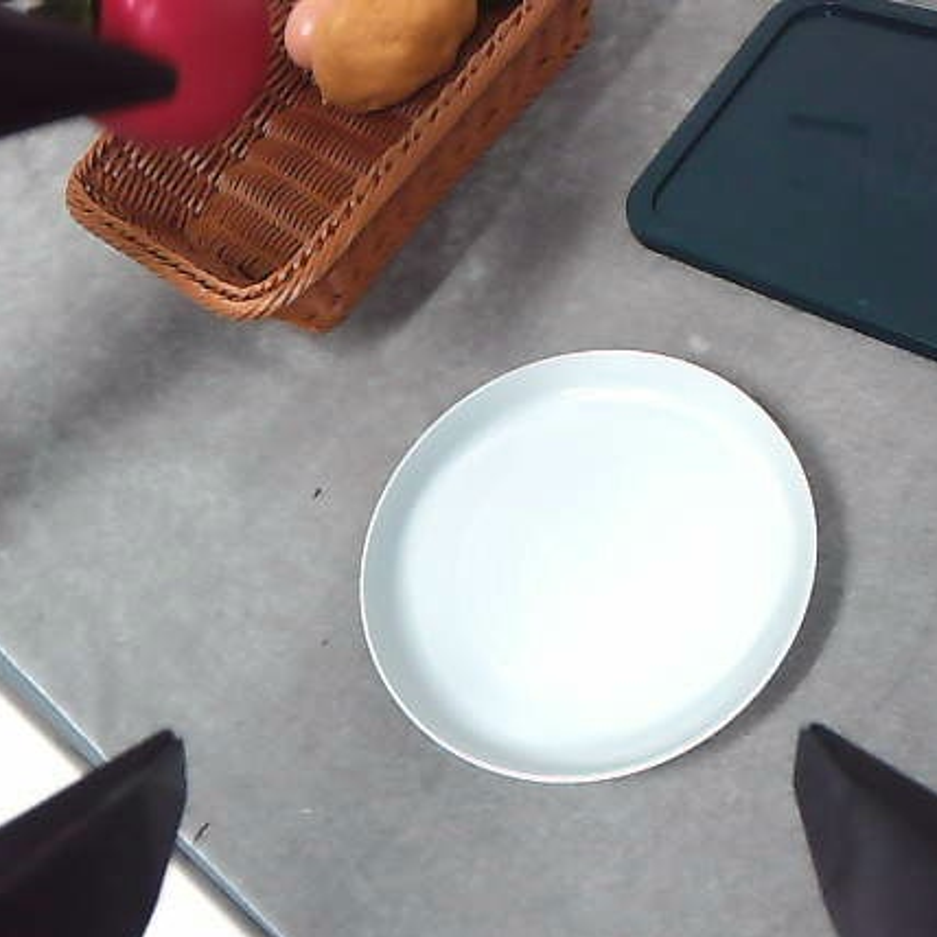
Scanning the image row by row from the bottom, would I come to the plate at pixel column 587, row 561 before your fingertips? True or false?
false
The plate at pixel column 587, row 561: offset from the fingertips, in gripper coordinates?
right 4.0 cm; down 8.9 cm; forward 26.5 cm
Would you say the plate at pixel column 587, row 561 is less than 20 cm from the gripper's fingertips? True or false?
false
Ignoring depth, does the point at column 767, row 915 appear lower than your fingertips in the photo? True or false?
true
